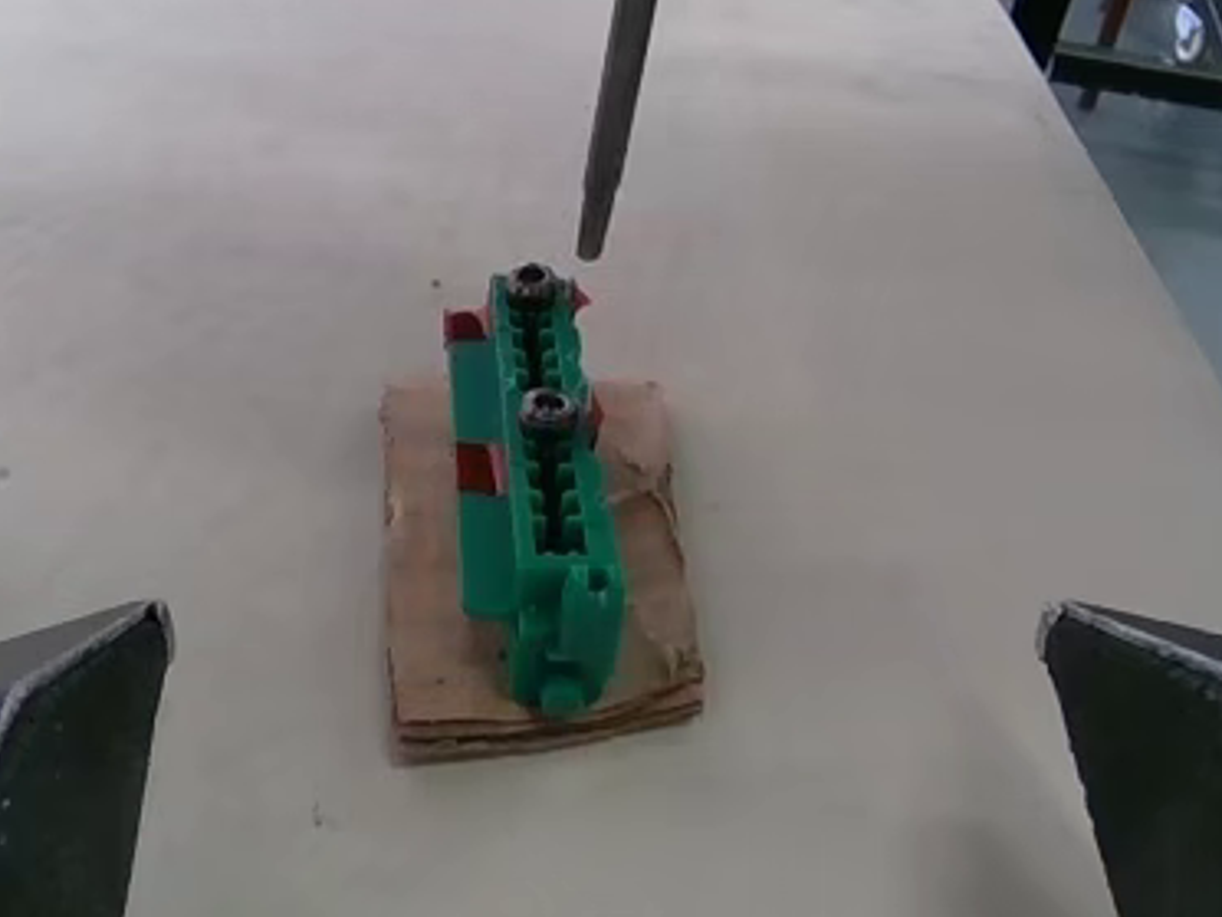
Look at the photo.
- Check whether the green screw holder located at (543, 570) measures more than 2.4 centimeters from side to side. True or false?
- false
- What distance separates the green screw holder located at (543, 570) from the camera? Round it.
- about 10 centimeters
